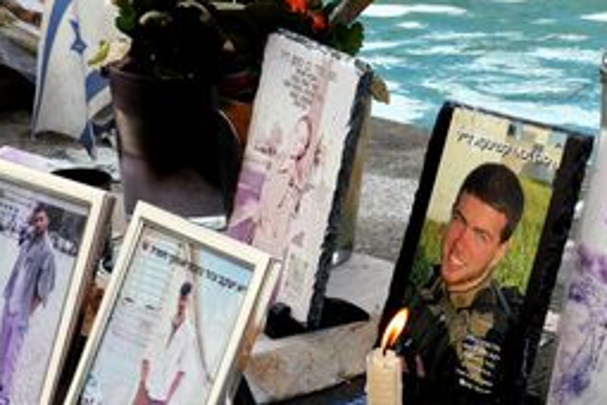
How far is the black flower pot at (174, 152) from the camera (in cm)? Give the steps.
Endpoints: (183, 78), (183, 217)
Real size ≈ 25.2 cm
Size in pixels = 217 - 78 = 139 px
Focal length ≈ 1980 px
Depth = focal length × real size / size in pixels = 1980 × 25.2 / 139 = 359.0 cm
